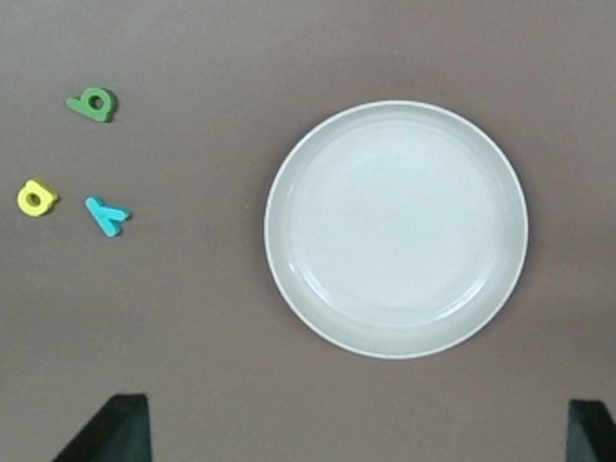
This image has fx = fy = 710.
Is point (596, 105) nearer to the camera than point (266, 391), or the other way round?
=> point (596, 105)
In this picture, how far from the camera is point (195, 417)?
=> ~61.9 cm
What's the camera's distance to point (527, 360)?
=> ~56.6 cm
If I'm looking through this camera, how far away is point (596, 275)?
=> ~54.2 cm
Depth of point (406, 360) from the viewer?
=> ~58.1 cm
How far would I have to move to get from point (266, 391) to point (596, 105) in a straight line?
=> ~35.0 cm
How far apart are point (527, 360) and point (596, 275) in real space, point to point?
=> ~8.8 cm
